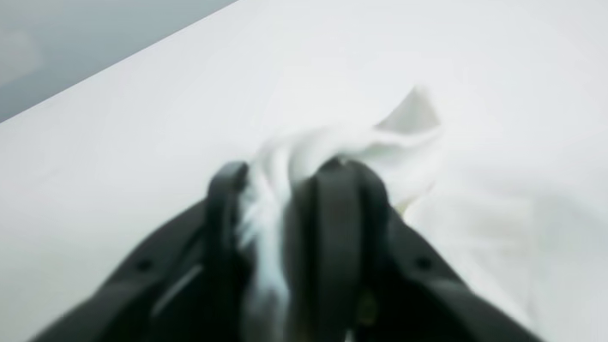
proximity winner the spot at pixel 510,339 vs the spot at pixel 238,29	The spot at pixel 510,339
Euclidean distance the spot at pixel 133,27 to the spot at pixel 60,265	28 centimetres
the spot at pixel 330,15 z-depth	48 centimetres
relative depth the spot at pixel 601,48 wrt the spot at pixel 60,265	9 centimetres
the spot at pixel 133,27 camera range	51 centimetres
the spot at pixel 244,237 depth from viewpoint	10 centimetres
